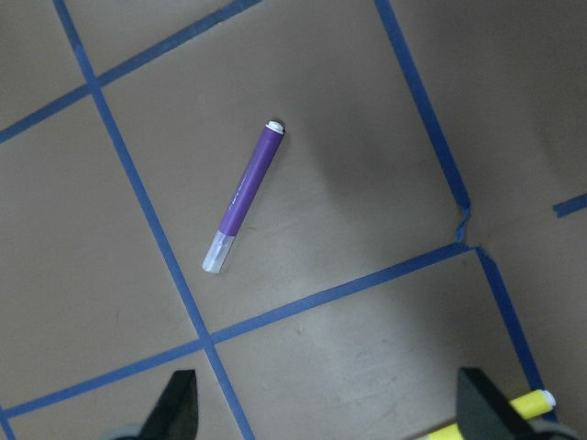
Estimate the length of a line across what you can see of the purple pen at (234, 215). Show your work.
Physical size: about 13.6 cm
Endpoints: (208, 272), (277, 123)
Apparent size = sqrt((277 - 208)^2 + (272 - 123)^2) = 164 px
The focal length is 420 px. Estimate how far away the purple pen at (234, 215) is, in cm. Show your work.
Distance = focal length * physical size / apparent size = 420 * 13.6 / 164 = 34.8 cm
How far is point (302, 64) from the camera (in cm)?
32.8
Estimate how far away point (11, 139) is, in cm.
38.0
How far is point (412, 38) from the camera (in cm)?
31.2
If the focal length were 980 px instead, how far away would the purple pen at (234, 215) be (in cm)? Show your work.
Distance = focal length * physical size / apparent size = 980 * 13.6 / 164 = 81.3 cm
